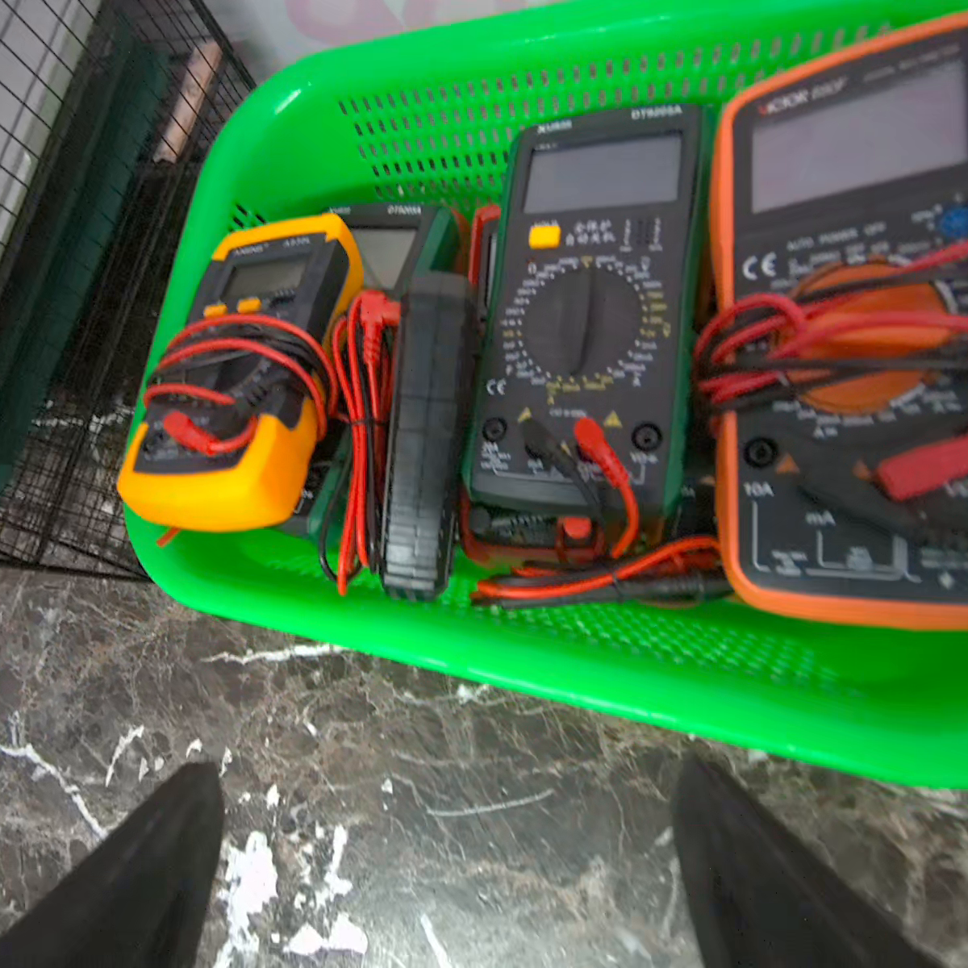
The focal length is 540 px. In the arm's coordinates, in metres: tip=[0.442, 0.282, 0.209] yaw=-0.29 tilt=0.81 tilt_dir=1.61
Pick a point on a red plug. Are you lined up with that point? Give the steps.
Red plug: pixel (921, 469)
Where the gripper would land if lowered vertically: (570, 710)
Gap right in the image ≈ 0.112 m
Gap up in the image ≈ 0.070 m
Image right, in the arm's axes = (cos(yaw), sin(yaw)) = (cos(-0.29), sin(-0.29)) = (0.958, -0.286)
Image up, in the arm's axes = (-sin(yaw), cos(yaw)) = (0.286, 0.958)
Move = gap right · image right + gap up · image up = 0.112 · (0.958, -0.286) + 0.070 · (0.286, 0.958) = (0.127, 0.035) m
New position = tip + move = (0.442, 0.282) + (0.127, 0.035) = (0.569, 0.317) m
Distance to move = √(0.127² + 0.035²) = 0.132 m
Lined up (within 0.02 m)? 0.132 ≥ 0.02, so no
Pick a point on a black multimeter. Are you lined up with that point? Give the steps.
Black multimeter: pixel (588, 337)
Where the gripper would land if lowered vertically: (570, 710)
Gap right in the image ≈ 0.025 m
Gap up in the image ≈ 0.132 m
Image right, in the arm's axes = (cos(yaw), sin(yaw)) = (cos(-0.29), sin(-0.29)) = (0.958, -0.286)
Image up, in the arm's axes = (-sin(yaw), cos(yaw)) = (0.286, 0.958)
Move = gap right · image right + gap up · image up = 0.025 · (0.958, -0.286) + 0.132 · (0.286, 0.958) = (0.062, 0.119) m
New position = tip + move = (0.442, 0.282) + (0.062, 0.119) = (0.504, 0.401) m
Distance to move = √(0.062² + 0.119²) = 0.134 m
Lined up (within 0.02 m)? 0.134 ≥ 0.02, so no
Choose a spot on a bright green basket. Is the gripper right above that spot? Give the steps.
Bright green basket: pixel (394, 118)
Where the gripper would land if lowered vertically: (570, 710)
Gap right in the image ≈ -0.066 m
Gap up in the image ≈ 0.278 m
Image right, in the arm's axes = (cos(yaw), sin(yaw)) = (cos(-0.29), sin(-0.29)) = (0.958, -0.286)
Image up, in the arm's axes = (-sin(yaw), cos(yaw)) = (0.286, 0.958)
Move = gap right · image right + gap up · image up = -0.066 · (0.958, -0.286) + 0.278 · (0.286, 0.958) = (0.016, 0.285) m
New position = tip + move = (0.442, 0.282) + (0.016, 0.285) = (0.458, 0.567) m
Distance to move = √(0.016² + 0.285²) = 0.285 m
Lined up (within 0.02 m)? 0.285 ≥ 0.02, so no
